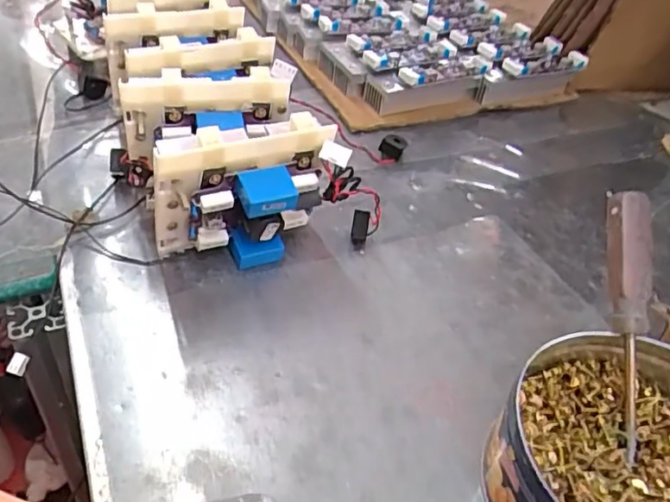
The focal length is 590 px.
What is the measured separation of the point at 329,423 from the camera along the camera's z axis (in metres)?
0.359

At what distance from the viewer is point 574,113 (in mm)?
702

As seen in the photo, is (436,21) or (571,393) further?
(436,21)

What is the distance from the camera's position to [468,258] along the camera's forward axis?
19.36 inches

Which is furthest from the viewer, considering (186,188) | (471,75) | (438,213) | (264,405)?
(471,75)

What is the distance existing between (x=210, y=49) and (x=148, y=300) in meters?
0.226

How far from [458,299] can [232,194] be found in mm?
189

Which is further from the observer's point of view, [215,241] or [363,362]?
[215,241]

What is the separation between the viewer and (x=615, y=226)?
1.187ft

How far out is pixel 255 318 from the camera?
0.424 m

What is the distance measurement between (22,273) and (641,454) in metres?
0.426

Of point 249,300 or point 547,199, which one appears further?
point 547,199

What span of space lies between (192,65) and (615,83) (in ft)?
1.654

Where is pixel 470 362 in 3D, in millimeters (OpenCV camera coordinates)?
(92, 77, 411)

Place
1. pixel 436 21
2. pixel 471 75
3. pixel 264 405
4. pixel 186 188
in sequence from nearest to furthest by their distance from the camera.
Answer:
1. pixel 264 405
2. pixel 186 188
3. pixel 471 75
4. pixel 436 21

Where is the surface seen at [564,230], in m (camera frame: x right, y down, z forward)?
(0.198, -0.018, 0.523)

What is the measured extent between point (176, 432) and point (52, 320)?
0.486ft

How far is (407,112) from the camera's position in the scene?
2.109ft

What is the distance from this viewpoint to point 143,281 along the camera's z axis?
0.438 m

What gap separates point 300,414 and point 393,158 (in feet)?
0.989

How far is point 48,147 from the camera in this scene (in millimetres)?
555

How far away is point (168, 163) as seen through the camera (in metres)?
0.372

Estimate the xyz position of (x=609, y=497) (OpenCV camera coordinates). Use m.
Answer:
(0.142, 0.127, 0.313)
